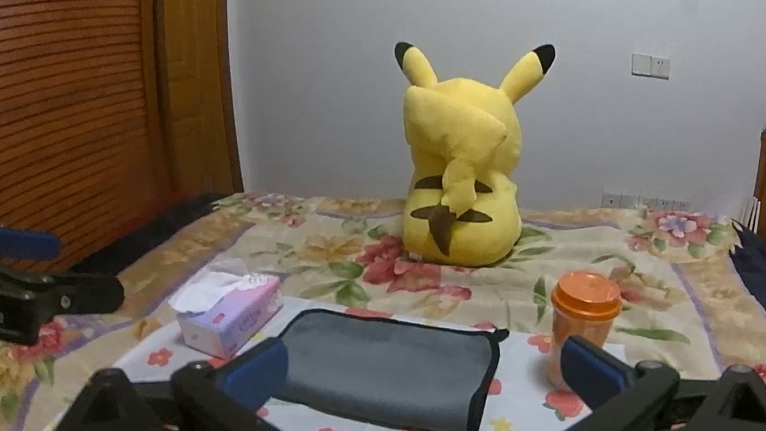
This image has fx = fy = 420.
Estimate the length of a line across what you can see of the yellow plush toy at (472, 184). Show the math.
Real size ≈ 35.9 cm
Endpoints: (472, 266), (474, 81)
Apparent size = √((474 − 472)² + (266 − 81)²) = 185 px
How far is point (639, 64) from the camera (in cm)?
142.3
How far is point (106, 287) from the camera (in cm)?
15.1
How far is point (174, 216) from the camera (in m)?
0.930
